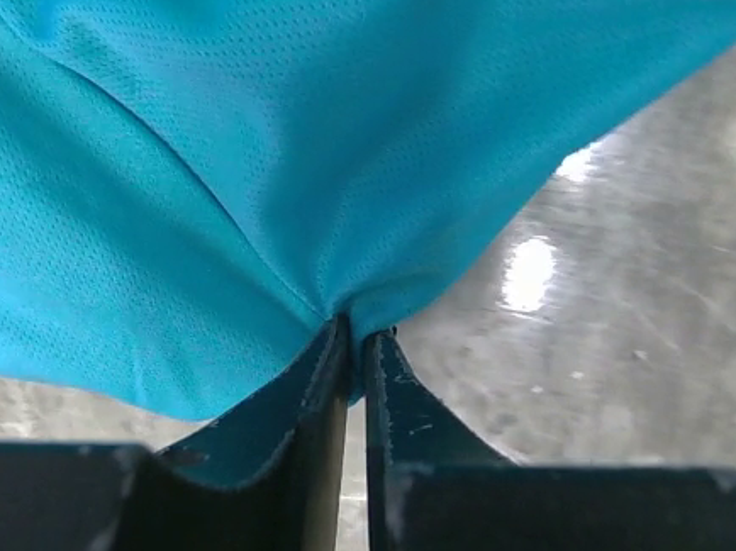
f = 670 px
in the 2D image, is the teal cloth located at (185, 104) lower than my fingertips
No
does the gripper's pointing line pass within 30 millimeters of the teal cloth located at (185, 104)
No
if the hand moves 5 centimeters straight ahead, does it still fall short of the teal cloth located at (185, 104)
No
